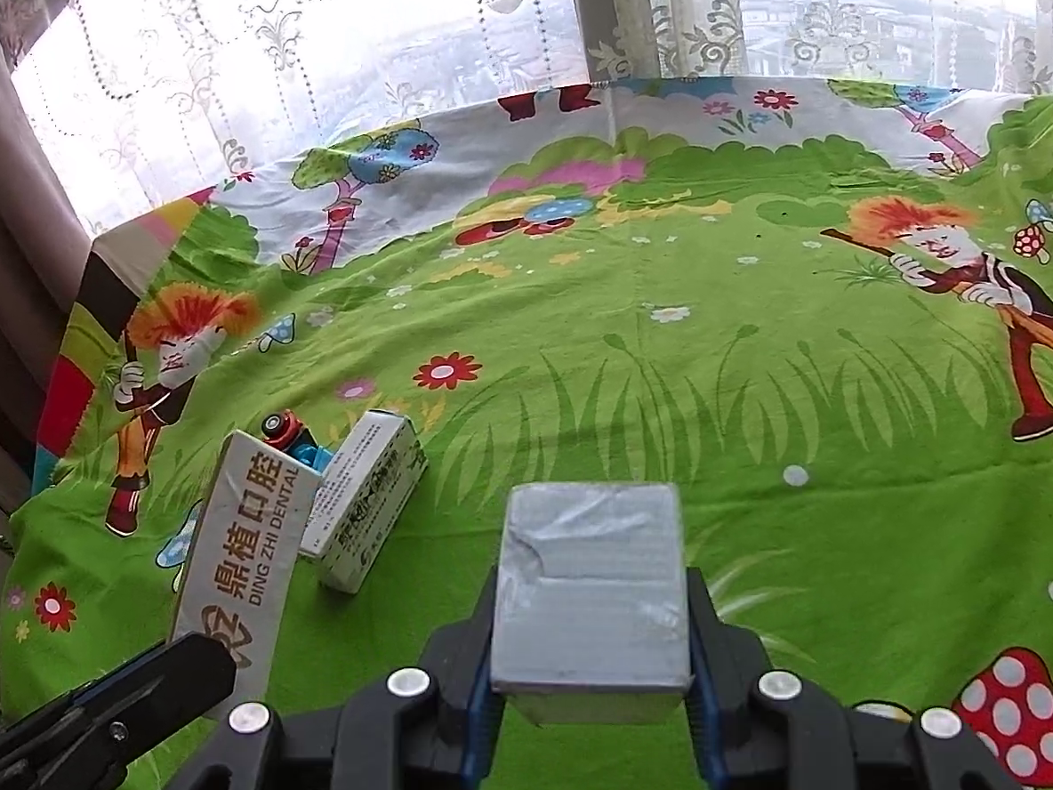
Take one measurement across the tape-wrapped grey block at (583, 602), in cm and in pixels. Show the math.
Real size ≈ 3.3 cm
Edge pixels: (495, 604), (687, 601)
Size in the image = √((687 - 495)² + (604 - 601)²) = 192 px
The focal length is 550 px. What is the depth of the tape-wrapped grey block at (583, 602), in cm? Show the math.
Distance = focal length × real size / size in the image = 550 × 3.3 / 192 = 9.5 cm
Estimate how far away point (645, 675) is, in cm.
8.2
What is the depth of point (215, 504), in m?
0.118
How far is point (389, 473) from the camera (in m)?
0.217
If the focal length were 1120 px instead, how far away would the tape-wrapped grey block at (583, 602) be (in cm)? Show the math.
Distance = focal length × real size / size in the image = 1120 × 3.3 / 192 = 19.2 cm
